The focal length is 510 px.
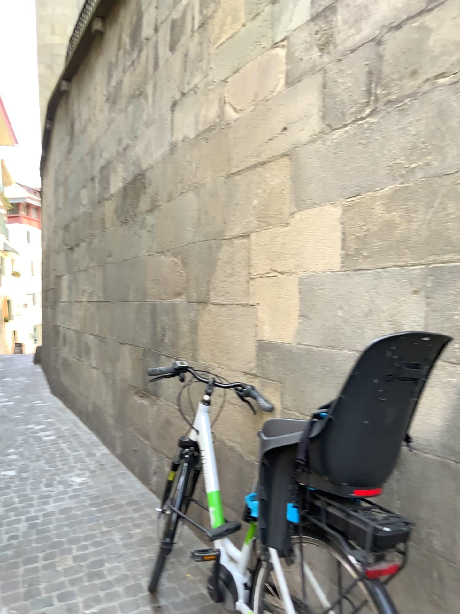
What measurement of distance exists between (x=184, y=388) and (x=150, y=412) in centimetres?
56

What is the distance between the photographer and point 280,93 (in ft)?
7.50

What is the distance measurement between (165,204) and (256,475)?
194 cm

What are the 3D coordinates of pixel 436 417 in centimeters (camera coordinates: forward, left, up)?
(155, -63, -34)

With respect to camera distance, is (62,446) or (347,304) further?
(62,446)

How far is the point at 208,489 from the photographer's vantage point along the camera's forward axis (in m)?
2.21

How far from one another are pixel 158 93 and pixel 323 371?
2.53 meters

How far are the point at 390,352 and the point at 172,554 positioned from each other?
198 cm

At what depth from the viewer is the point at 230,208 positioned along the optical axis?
2.68 meters

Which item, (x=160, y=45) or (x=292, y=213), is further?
(x=160, y=45)

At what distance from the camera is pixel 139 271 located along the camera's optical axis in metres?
3.97

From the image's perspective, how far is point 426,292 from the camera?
1.59 meters

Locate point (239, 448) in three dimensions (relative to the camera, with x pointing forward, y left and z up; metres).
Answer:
(2.54, -0.04, -0.72)

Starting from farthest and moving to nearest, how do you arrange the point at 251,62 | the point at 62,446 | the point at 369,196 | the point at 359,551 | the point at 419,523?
the point at 62,446 → the point at 251,62 → the point at 369,196 → the point at 419,523 → the point at 359,551

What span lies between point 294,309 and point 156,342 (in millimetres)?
1734

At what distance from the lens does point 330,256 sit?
199 cm

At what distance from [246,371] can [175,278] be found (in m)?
1.01

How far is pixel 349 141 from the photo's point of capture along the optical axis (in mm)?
1897

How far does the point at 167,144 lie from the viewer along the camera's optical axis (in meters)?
3.44

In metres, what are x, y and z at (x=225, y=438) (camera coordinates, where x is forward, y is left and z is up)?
(2.57, 0.03, -0.68)

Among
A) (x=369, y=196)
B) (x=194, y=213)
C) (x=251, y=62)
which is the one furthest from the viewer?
(x=194, y=213)

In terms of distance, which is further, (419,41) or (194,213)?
(194,213)

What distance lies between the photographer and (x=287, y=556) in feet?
5.33
